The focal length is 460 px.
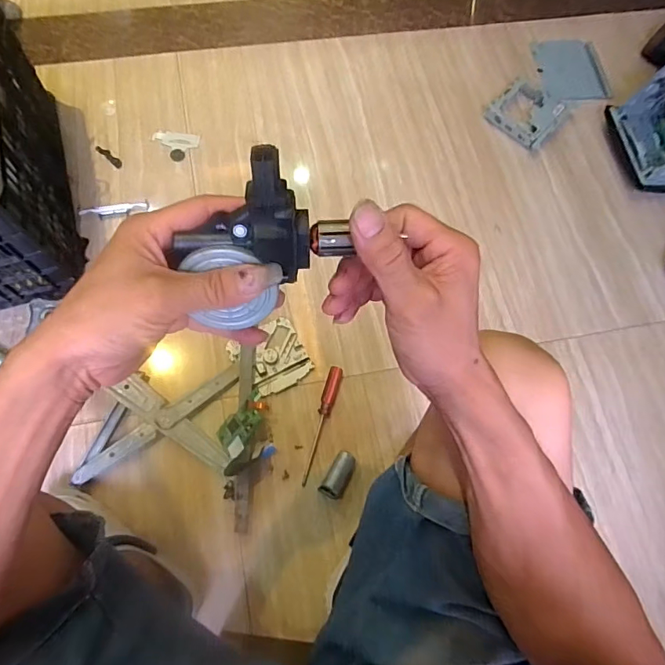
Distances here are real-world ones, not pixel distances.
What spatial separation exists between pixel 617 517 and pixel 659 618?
13.9 cm

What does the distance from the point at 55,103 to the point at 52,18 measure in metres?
0.260

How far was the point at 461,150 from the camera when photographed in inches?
37.60

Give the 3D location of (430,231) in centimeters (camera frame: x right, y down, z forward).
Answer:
(5.9, -6.2, 28.0)

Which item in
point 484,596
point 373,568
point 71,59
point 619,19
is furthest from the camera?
point 619,19

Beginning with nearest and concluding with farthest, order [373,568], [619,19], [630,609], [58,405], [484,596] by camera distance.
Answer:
[58,405]
[630,609]
[484,596]
[373,568]
[619,19]

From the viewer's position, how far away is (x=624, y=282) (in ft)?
2.941

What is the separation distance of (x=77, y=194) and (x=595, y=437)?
1023mm

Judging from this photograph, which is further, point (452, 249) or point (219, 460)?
point (219, 460)

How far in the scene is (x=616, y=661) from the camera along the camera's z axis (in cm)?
29.9

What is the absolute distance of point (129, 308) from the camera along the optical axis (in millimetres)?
229

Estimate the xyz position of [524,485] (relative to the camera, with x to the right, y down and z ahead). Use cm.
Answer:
(12.2, 9.7, 30.8)

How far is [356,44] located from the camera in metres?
1.003

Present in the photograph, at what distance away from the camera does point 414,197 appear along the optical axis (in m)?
0.917

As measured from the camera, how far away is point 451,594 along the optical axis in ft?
1.181

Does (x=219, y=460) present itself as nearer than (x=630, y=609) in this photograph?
No

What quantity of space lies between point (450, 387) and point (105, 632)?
0.320 m

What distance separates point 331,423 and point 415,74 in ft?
2.555

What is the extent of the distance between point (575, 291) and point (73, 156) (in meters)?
0.998

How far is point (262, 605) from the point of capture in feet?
2.224

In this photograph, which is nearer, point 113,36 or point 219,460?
point 219,460

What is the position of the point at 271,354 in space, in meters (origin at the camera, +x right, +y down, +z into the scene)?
(-0.105, 0.037, 0.772)

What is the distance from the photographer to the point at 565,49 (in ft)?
3.419
